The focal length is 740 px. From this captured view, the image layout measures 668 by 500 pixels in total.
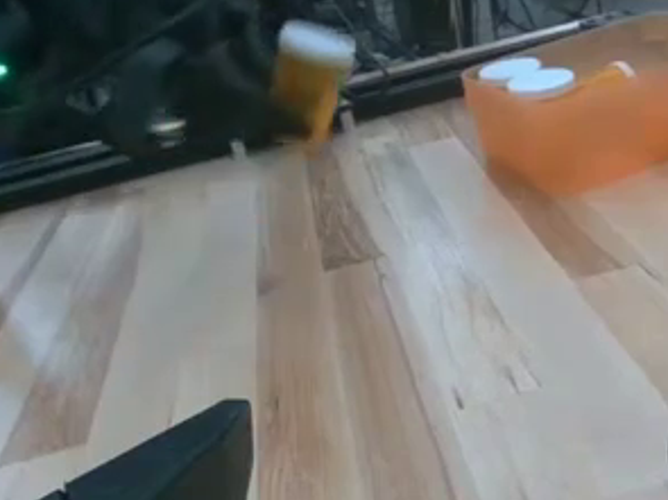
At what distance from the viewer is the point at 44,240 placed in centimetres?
64.3

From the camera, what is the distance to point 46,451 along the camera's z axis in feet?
1.22

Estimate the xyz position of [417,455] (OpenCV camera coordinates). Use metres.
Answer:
(0.036, 0.087, 0.301)

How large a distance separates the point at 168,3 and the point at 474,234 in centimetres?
22.9

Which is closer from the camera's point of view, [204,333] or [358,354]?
[358,354]

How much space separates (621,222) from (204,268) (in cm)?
28.0

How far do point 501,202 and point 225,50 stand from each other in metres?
0.21

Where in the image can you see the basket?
[619, 98]

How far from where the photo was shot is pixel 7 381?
0.45 m

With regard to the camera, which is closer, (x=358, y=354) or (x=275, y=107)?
(x=358, y=354)

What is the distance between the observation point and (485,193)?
0.52m

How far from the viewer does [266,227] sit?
558 millimetres

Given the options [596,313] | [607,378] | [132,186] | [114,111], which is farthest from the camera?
[132,186]

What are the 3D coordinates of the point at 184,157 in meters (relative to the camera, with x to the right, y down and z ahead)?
(-0.144, -0.090, 0.737)

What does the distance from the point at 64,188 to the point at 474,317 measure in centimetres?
50.1

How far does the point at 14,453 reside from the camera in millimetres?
377

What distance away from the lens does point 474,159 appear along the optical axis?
579 millimetres

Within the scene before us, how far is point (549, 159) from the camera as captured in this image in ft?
1.57
